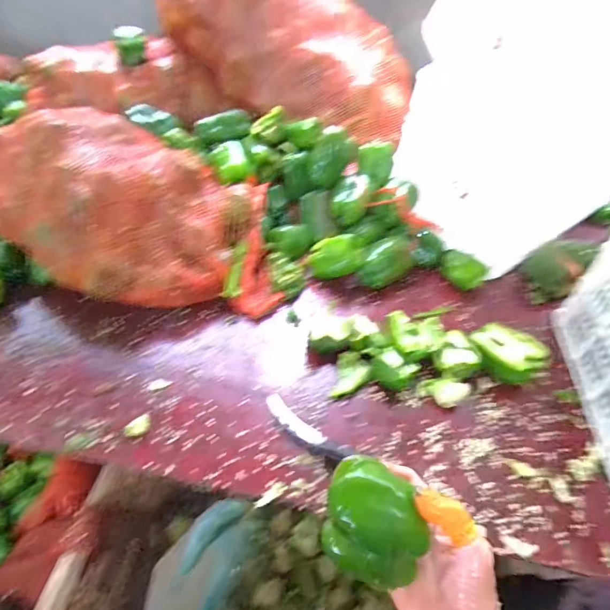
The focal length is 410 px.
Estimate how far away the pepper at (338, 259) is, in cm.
80.8
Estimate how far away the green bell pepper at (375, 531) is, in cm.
30.3
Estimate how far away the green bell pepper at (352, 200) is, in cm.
86.6
